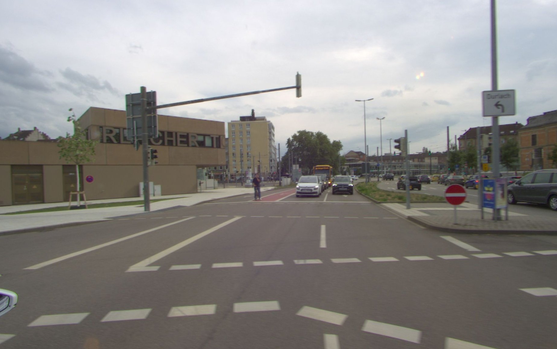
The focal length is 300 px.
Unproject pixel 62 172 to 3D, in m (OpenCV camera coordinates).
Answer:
(-17.10, -0.14, 23.60)

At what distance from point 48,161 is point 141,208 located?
12.3m

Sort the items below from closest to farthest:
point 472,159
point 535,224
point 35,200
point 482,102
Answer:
point 535,224
point 482,102
point 35,200
point 472,159

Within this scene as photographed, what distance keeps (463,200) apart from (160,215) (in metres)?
11.7

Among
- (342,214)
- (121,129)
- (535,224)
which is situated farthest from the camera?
(121,129)

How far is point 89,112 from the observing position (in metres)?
26.2

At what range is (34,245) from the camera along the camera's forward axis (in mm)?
6980

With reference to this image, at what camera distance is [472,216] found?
10.2 metres

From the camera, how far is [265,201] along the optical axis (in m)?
18.8

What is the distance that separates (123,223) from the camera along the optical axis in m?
10.5

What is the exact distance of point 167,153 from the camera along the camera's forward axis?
95.7 ft

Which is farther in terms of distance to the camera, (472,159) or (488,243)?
(472,159)

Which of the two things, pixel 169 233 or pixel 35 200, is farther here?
pixel 35 200

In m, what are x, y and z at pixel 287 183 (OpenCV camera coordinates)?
(1.41, 1.41, 48.34)

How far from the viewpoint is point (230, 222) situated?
33.1 feet

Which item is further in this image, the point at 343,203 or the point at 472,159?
the point at 472,159

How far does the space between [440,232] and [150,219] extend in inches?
391

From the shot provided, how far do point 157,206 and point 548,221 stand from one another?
57.2ft

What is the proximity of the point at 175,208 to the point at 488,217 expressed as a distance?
14.5m

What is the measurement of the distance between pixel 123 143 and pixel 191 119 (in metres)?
7.04

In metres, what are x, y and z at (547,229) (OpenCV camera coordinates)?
(6.97, 1.36, 7.64)

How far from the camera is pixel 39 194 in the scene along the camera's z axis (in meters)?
22.9

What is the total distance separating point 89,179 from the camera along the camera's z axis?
24.8 m
